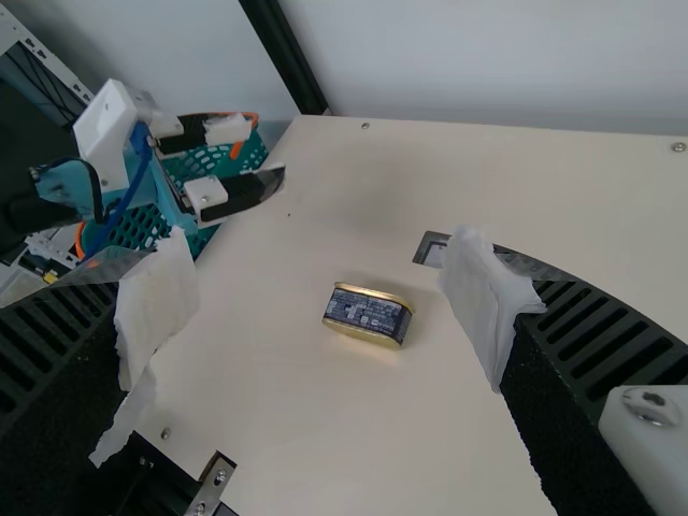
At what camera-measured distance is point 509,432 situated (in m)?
0.407

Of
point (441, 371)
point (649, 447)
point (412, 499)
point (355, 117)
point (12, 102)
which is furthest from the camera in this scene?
point (12, 102)

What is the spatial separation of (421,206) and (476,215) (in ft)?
0.258

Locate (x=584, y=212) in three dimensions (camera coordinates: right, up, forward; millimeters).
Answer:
(283, 53, 495)

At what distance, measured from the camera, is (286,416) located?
19.88 inches

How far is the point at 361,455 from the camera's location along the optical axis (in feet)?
1.473

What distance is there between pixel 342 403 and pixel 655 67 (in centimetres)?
54.4

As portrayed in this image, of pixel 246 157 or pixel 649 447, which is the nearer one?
pixel 649 447

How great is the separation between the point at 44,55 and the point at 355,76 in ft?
2.672

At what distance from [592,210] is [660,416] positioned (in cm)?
50.8

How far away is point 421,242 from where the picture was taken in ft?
1.844

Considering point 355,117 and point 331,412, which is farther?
point 355,117

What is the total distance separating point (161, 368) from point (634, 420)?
2.157 feet

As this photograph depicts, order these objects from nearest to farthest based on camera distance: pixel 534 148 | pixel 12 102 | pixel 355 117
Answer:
pixel 534 148, pixel 355 117, pixel 12 102

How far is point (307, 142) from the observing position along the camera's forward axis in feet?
2.533

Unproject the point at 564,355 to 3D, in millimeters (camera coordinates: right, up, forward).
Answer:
(39, -18, 75)

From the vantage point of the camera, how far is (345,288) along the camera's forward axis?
0.499 metres

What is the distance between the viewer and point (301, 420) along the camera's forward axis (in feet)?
1.623

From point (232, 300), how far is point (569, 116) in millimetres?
561

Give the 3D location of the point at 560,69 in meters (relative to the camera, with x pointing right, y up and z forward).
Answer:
(0.287, 0.250, 0.555)

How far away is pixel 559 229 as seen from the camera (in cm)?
49.6

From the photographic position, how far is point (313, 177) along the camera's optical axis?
0.714 metres
